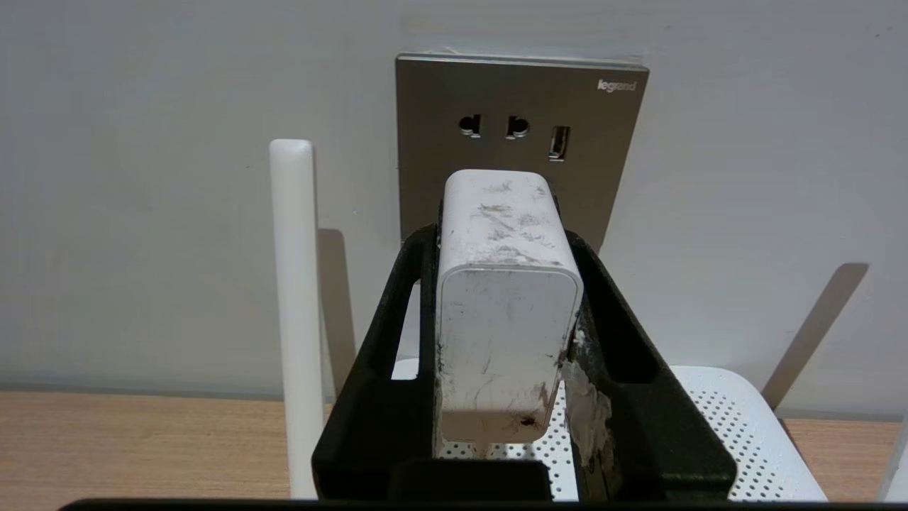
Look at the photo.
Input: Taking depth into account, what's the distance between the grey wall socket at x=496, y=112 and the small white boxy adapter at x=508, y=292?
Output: 8.6 cm
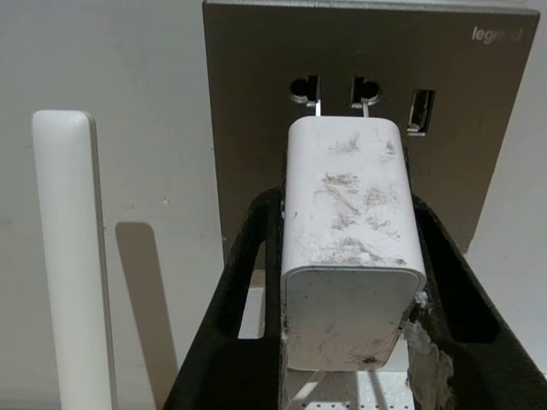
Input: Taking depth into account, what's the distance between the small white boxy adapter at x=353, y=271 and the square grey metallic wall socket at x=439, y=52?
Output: 6.6 cm
